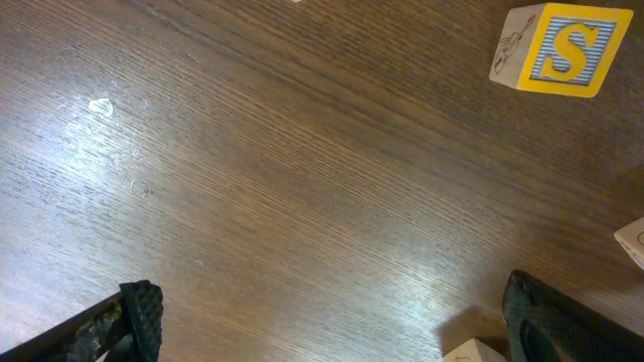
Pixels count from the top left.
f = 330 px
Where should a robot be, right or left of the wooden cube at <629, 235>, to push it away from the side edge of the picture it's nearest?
Right.
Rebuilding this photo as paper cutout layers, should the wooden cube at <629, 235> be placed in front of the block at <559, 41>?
No.
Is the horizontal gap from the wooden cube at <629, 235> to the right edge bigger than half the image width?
No.
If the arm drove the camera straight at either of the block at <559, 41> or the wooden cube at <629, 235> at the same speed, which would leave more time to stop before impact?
The wooden cube.
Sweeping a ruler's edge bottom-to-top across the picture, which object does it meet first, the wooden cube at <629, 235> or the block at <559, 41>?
The wooden cube.
